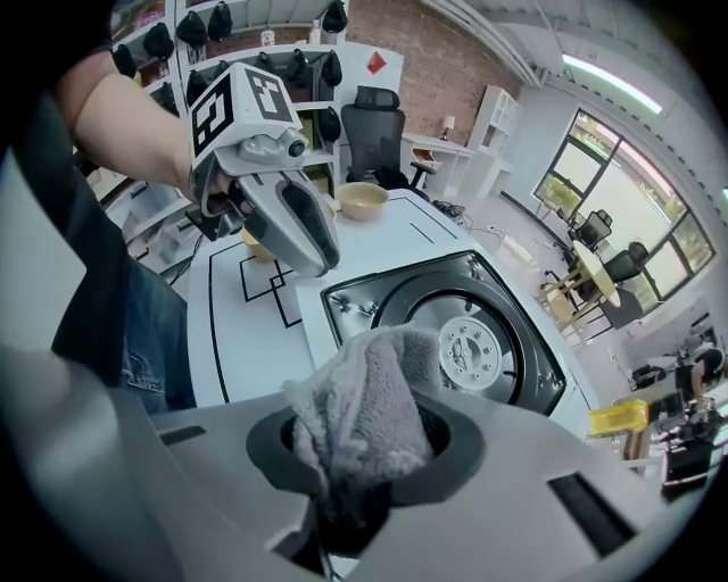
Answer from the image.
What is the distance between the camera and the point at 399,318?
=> 15.7 cm.
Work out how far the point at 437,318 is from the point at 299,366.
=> 17.2 cm.
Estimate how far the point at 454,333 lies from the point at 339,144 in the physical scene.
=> 167.3 cm.
